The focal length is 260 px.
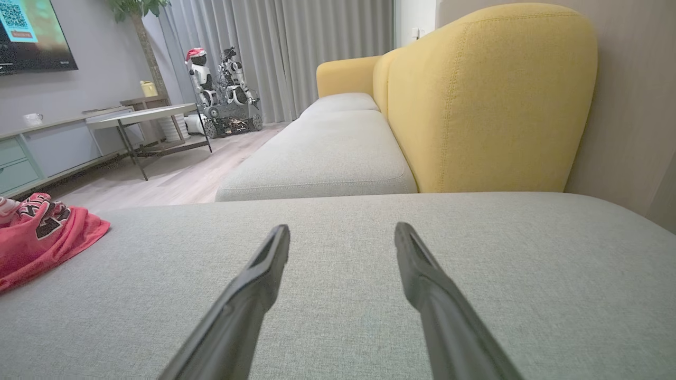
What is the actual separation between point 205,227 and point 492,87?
580 millimetres

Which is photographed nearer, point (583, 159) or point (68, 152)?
point (583, 159)

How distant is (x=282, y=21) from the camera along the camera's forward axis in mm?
3230

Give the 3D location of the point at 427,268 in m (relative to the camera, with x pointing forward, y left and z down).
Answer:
(0.086, -0.029, 0.019)

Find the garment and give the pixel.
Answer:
(39, 238)

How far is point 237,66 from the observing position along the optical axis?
311.2cm

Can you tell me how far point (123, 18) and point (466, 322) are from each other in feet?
13.532

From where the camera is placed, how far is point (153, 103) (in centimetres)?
266.0

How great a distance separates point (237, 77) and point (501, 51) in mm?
3397

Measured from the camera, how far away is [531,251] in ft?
0.992

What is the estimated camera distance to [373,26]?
3.185 meters

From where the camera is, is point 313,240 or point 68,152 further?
point 68,152

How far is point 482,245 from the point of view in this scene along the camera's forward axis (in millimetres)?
319

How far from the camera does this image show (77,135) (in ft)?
6.446

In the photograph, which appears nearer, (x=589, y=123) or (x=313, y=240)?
(x=313, y=240)

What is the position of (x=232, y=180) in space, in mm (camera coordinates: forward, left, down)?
(730, 298, -86)

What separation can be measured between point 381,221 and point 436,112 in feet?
1.071

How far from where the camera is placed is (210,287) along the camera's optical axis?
0.298 metres
